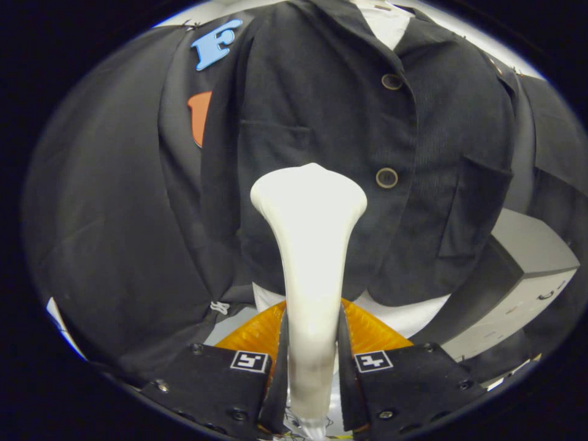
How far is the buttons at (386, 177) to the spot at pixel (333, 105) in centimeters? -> 9.9 cm
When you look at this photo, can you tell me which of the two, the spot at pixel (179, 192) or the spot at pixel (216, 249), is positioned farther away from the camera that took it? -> the spot at pixel (216, 249)
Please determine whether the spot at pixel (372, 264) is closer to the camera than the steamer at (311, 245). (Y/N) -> N
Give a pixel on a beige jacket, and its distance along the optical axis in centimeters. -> beige jacket not visible
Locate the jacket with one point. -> (348, 153)
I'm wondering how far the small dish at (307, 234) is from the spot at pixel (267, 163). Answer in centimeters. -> small dish not found
